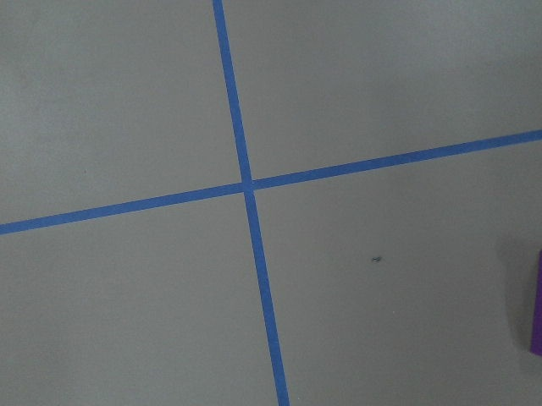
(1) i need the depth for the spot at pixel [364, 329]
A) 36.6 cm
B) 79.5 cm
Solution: A
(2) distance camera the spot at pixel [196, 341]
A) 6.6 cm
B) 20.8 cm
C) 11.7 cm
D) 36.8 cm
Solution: D
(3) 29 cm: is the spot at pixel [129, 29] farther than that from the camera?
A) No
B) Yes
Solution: B
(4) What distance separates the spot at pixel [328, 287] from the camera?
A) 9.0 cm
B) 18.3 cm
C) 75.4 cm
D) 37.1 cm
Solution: D
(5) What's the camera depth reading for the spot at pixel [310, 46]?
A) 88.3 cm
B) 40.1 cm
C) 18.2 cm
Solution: B
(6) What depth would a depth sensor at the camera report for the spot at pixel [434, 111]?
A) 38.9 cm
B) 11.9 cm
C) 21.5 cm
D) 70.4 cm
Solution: A
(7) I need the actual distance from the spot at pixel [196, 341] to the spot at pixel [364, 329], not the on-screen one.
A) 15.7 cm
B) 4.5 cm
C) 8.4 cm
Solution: A
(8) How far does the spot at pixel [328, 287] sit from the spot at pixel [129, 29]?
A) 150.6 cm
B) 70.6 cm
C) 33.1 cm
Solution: C
